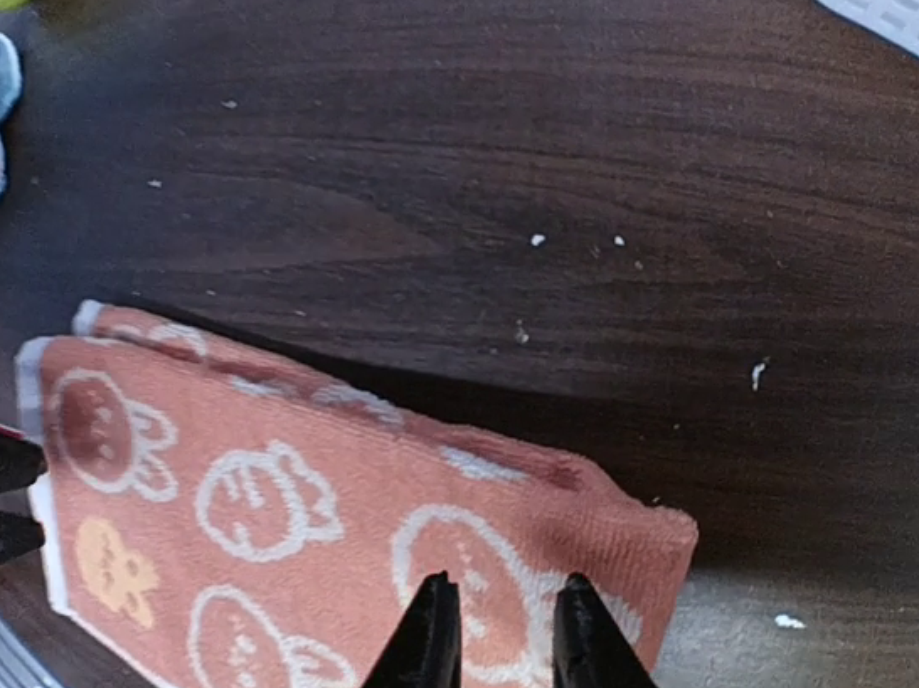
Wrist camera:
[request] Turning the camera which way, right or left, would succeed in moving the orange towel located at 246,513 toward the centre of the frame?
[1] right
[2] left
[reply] [2] left
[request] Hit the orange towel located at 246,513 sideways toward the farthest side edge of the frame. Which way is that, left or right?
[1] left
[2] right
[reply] [2] right
